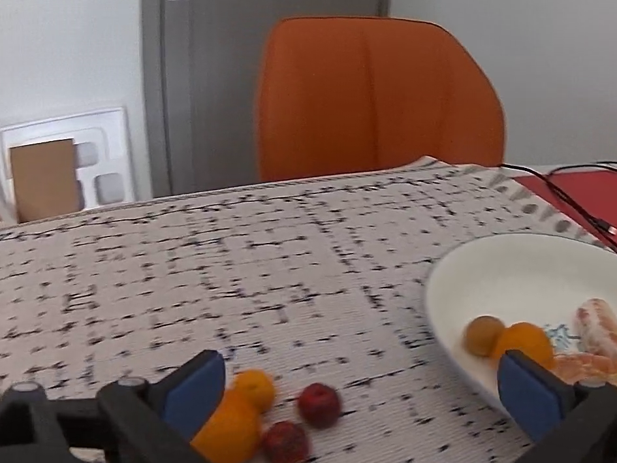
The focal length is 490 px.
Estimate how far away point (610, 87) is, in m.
0.925
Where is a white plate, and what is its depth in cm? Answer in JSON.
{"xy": [539, 263], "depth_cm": 36.6}
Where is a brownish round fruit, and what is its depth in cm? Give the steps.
Pixel: (484, 335)
Opposite edges: (471, 354), (491, 316)
Size in pixels = sqrt((491 - 471)^2 + (354 - 316)^2) = 43 px
True size ≈ 2.6 cm
Distance = focal length * true size / size in pixels = 490 * 2.6 / 43 = 29.6 cm
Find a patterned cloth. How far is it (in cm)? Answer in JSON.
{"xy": [172, 276], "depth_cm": 34.9}
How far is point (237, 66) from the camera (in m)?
1.550
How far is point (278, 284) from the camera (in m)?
0.356
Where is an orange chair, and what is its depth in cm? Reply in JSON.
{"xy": [376, 100], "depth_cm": 82.7}
